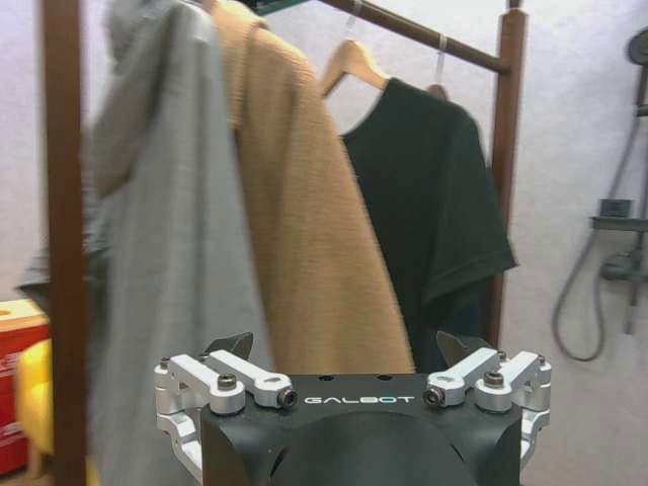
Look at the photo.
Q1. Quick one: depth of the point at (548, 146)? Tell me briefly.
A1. The point at (548, 146) has a depth from the camera of 4.1 ft.

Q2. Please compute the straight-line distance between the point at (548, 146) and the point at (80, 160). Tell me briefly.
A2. As the crow flies, the point at (548, 146) to the point at (80, 160) is 4.6 ft.

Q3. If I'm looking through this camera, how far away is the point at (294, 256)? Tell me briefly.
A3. The depth of the point at (294, 256) is 1.1 ft.

